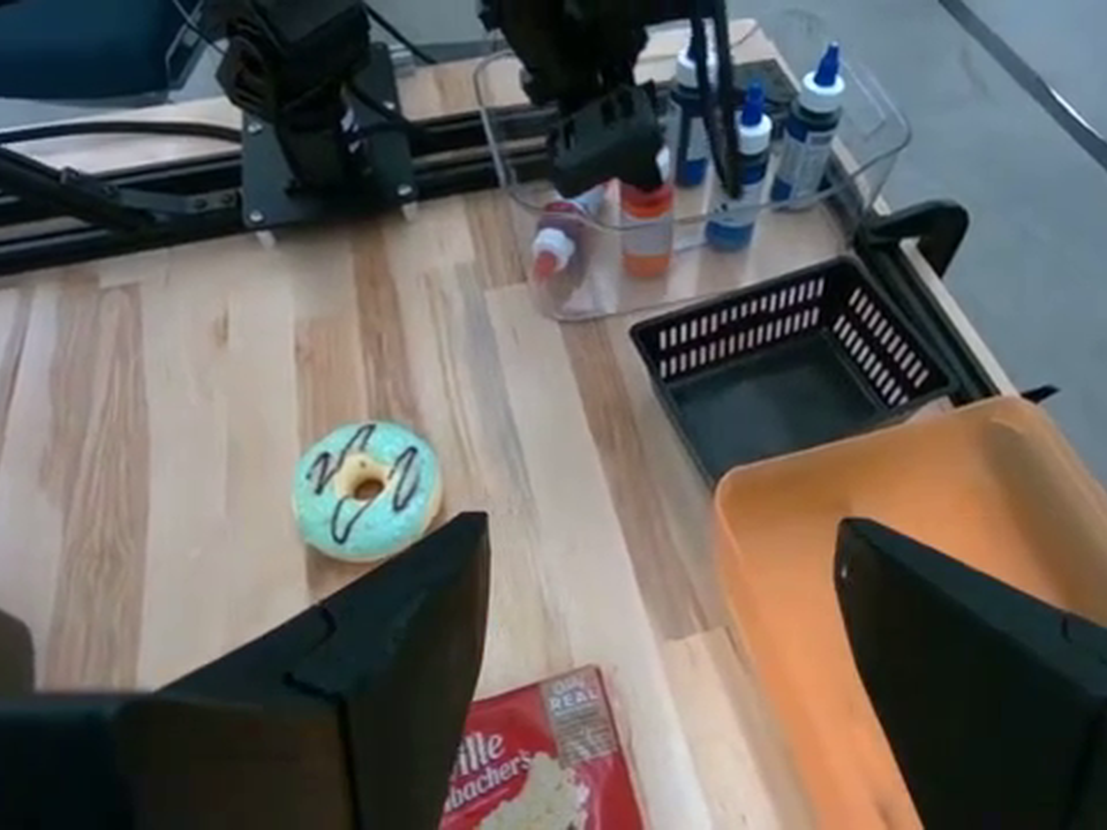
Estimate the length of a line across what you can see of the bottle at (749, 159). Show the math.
Physical span ≈ 10.9 cm
Edges: (724, 251), (765, 102)
Span in the image = √((765 - 724)² + (251 - 102)²) = 155 px
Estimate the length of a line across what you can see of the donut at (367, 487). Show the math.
Physical span ≈ 8.0 cm
Edges: (294, 492), (441, 492)
Span in the image = 441 - 294 = 147 px
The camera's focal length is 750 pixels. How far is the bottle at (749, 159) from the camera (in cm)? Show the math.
Depth = focal length · physical span / span in the image = 750 · 10.9 / 155 = 52.7 cm
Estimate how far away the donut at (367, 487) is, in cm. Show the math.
Depth = focal length · physical span / span in the image = 750 · 8.0 / 147 = 40.8 cm
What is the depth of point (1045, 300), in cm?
168.5
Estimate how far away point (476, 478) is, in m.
0.45
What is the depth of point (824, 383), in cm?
48.4
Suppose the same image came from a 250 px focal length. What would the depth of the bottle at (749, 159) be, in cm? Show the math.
Depth = focal length · physical span / span in the image = 250 · 10.9 / 155 = 17.6 cm
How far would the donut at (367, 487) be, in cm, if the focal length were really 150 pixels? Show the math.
Depth = focal length · physical span / span in the image = 150 · 8.0 / 147 = 8.2 cm
